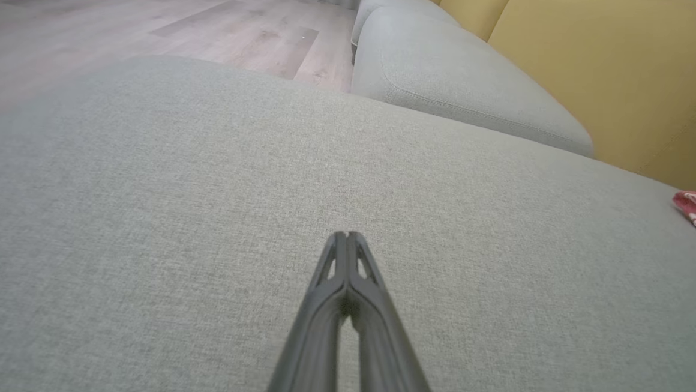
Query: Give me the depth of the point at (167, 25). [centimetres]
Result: approximately 152.9 centimetres
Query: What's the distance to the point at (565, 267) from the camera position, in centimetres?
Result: approximately 22.6 centimetres
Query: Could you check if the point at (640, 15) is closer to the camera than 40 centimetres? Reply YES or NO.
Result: NO
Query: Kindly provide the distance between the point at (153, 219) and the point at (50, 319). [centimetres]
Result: approximately 7.0 centimetres
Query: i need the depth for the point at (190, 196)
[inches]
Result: approximately 7.7 inches
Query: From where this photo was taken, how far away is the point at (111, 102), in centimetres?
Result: approximately 27.0 centimetres
